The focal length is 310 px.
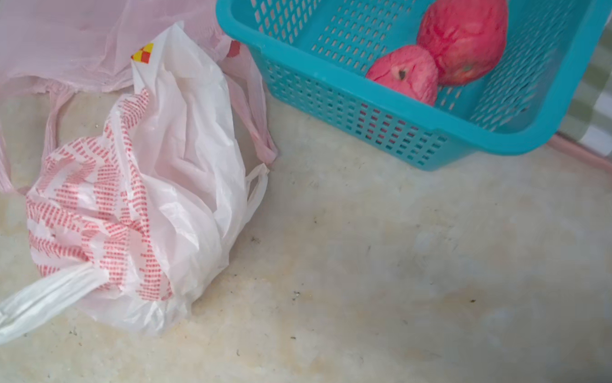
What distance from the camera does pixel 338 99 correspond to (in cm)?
27.4

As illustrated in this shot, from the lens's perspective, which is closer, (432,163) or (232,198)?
(232,198)

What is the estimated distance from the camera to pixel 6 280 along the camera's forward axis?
0.26m

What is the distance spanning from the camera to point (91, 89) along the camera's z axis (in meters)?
0.34

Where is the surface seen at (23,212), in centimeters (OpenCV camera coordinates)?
(-31.0, 1.9, 28.6)

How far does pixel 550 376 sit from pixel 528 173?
0.16 meters

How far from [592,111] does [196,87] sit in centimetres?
35.2

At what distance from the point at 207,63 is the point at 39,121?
26.4cm

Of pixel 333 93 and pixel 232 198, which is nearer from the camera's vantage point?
pixel 232 198

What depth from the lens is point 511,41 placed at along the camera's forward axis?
1.176 feet

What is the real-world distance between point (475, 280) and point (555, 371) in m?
0.08

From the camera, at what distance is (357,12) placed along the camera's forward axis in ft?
1.26

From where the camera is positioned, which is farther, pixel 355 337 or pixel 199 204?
pixel 355 337

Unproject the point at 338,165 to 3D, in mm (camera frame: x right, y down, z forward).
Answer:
(29, -23, 321)

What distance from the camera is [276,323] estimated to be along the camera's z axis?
0.865 feet

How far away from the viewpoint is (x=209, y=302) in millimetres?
265

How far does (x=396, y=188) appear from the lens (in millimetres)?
315

